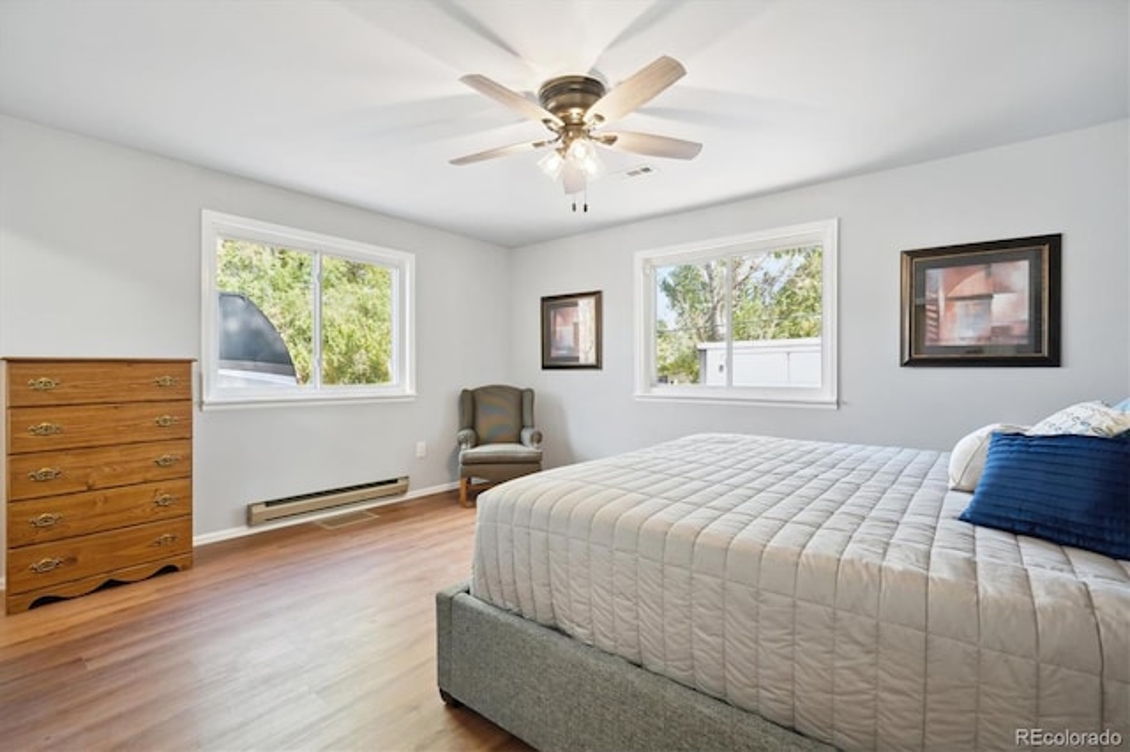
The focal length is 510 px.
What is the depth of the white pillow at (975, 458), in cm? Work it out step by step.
Edge pixels: (1006, 424), (950, 489)
Physical size ≈ 29.0 cm
Size in pixels = √((1006 - 950)² + (489 - 424)²) = 86 px
Depth = focal length × physical size / size in pixels = 510 × 29.0 / 86 = 172.0 cm
